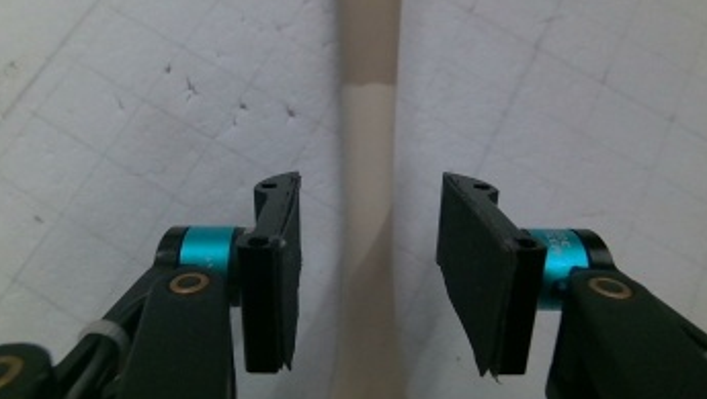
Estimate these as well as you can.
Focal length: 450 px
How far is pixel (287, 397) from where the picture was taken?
0.116 meters.
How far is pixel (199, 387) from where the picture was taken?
0.049 meters.
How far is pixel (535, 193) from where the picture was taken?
0.134 meters.
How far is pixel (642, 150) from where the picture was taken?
0.141 meters.
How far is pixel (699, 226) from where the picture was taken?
0.139 meters.
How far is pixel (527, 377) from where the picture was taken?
0.124 meters.
